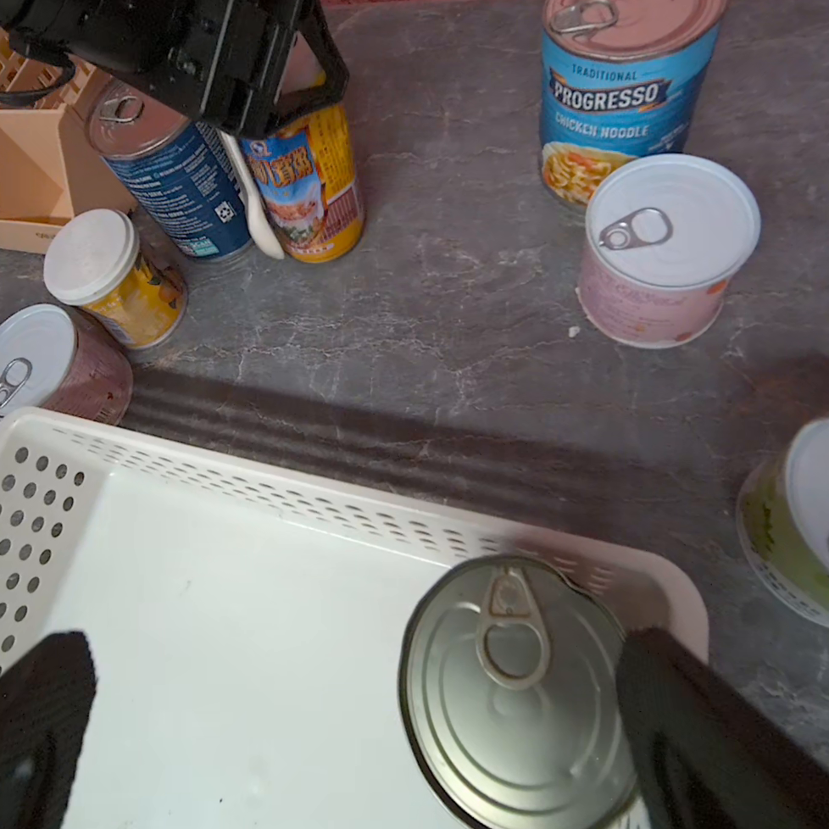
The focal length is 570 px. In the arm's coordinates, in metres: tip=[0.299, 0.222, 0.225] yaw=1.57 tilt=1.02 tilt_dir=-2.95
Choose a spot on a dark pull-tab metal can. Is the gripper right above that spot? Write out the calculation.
Dark pull-tab metal can: at (520, 698)
Going straight down, the gripper lands at: (445, 682)
Gap right in the picture ≈ 0.023 m
Gap up in the picture ≈ -0.004 m
Picture right, in the arm's axes = (cos(yaw), sin(yaw)) = (cos(1.57), sin(1.57)) = (0.001, 1.000)
Picture up, in the arm's axes = (-sin(yaw), cos(yaw)) = (-1.000, 0.001)
Move = gap right × picture right + gap up × picture up = 0.023 × (0.001, 1.000) + (-0.004) × (-1.000, 0.001) = (0.004, 0.023) m
Goal = tip + move = (0.299, 0.222) + (0.004, 0.023) = (0.303, 0.245) m
Distance to move = √(0.004² + 0.023²) = 0.023 m
Lined up (within 0.02 m)? 0.023 ≥ 0.02, so no
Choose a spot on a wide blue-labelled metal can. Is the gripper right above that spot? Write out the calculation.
Wide blue-labelled metal can: at (176, 186)
Going straight down, the gripper lands at: (445, 682)
Gap right in the picture ≈ -0.153 m
Gap up in the picture ≈ 0.260 m
Picture right, in the arm's axes = (cos(yaw), sin(yaw)) = (cos(1.57), sin(1.57)) = (0.001, 1.000)
Picture up, in the arm's axes = (-sin(yaw), cos(yaw)) = (-1.000, 0.001)
Move = gap right × picture right + gap up × picture up = -0.153 × (0.001, 1.000) + 0.260 × (-1.000, 0.001) = (-0.260, -0.153) m
Goal = tip + move = (0.299, 0.222) + (-0.260, -0.153) = (0.039, 0.069) m
Distance to move = √((-0.260)² + (-0.153)²) = 0.302 m
Lined up (within 0.02 m)? 0.302 ≥ 0.02, so no
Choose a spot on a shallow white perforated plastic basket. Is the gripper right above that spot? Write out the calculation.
Shallow white perforated plastic basket: at (22, 530)
Going straight down, the gripper lands at: (445, 682)
Gap right in the picture ≈ -0.240 m
Gap up in the picture ≈ 0.071 m
Picture right, in the arm's axes = (cos(yaw), sin(yaw)) = (cos(1.57), sin(1.57)) = (0.001, 1.000)
Picture up, in the arm's axes = (-sin(yaw), cos(yaw)) = (-1.000, 0.001)
Move = gap right × picture right + gap up × picture up = -0.240 × (0.001, 1.000) + 0.071 × (-1.000, 0.001) = (-0.071, -0.240) m
Goal = tip + move = (0.299, 0.222) + (-0.071, -0.240) = (0.228, -0.018) m
Distance to move = √((-0.071)² + (-0.240)²) = 0.250 m
Lined up (within 0.02 m)? 0.250 ≥ 0.02, so no
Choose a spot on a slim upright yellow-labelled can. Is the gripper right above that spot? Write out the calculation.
Slim upright yellow-labelled can: at (310, 196)
Going straight down, the gripper lands at: (445, 682)
Gap right in the picture ≈ -0.066 m
Gap up in the picture ≈ 0.240 m
Picture right, in the arm's axes = (cos(yaw), sin(yaw)) = (cos(1.57), sin(1.57)) = (0.001, 1.000)
Picture up, in the arm's axes = (-sin(yaw), cos(yaw)) = (-1.000, 0.001)
Move = gap right × picture right + gap up × picture up = -0.066 × (0.001, 1.000) + 0.240 × (-1.000, 0.001) = (-0.240, -0.066) m
Goal = tip + move = (0.299, 0.222) + (-0.240, -0.066) = (0.059, 0.156) m
Distance to move = √((-0.240)² + (-0.066)²) = 0.249 m
Lined up (within 0.02 m)? 0.249 ≥ 0.02, so no
